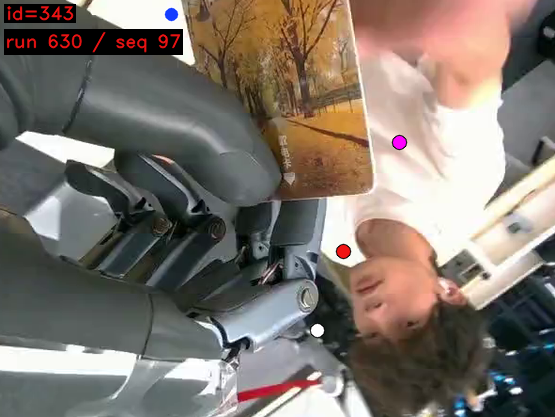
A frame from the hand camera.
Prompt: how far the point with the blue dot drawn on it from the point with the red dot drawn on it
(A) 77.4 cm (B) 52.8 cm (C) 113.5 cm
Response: B

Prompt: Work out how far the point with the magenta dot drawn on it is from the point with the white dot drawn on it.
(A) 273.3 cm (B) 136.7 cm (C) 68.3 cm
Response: B

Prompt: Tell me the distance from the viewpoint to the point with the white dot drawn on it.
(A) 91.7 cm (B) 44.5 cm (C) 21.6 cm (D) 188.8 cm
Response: D

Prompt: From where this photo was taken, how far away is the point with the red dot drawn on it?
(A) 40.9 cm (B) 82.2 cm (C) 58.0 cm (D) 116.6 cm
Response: B

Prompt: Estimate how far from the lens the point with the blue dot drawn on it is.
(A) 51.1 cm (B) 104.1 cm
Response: A

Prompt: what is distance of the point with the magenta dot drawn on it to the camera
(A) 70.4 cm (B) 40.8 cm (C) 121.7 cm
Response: A

